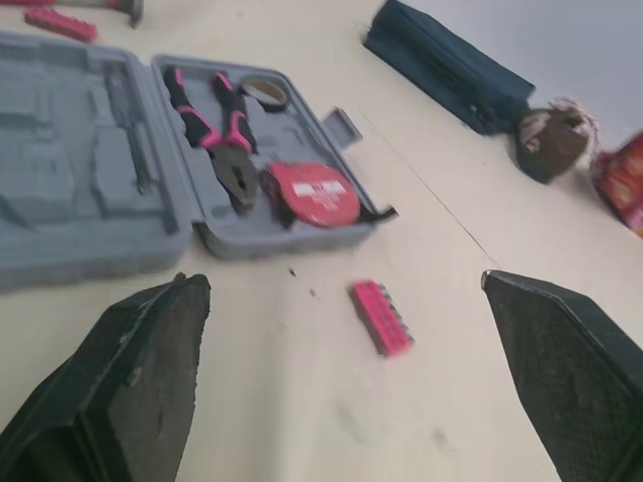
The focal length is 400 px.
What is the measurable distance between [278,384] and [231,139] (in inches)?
6.55

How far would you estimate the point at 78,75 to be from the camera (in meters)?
0.274

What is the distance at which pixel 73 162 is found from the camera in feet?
0.725

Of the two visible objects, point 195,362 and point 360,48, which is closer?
point 195,362

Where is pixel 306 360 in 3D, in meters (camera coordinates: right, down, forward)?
(-0.008, 0.062, 0.204)

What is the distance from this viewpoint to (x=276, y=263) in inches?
9.41

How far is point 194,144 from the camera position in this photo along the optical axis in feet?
0.875

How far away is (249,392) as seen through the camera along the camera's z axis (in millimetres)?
183

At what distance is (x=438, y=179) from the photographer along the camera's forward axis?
0.381 meters

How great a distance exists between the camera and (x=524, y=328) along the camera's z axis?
8.2 centimetres

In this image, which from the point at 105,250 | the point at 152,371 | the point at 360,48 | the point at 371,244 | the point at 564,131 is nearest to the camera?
the point at 152,371

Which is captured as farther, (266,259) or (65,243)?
(266,259)

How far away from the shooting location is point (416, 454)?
7.51 inches

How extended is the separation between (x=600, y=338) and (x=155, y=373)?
0.072 metres

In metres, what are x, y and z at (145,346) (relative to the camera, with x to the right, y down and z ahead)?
(-0.028, 0.017, 0.062)

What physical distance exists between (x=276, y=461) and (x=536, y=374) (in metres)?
0.128

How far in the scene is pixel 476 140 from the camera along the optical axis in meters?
0.484

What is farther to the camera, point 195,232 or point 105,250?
point 195,232

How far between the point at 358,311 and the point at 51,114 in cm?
22.0

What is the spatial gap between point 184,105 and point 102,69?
65 millimetres

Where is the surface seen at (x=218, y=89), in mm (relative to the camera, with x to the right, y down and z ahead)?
(-84, -122, 321)

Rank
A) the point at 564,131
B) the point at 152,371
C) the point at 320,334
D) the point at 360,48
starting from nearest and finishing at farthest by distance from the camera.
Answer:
the point at 152,371 < the point at 320,334 < the point at 564,131 < the point at 360,48
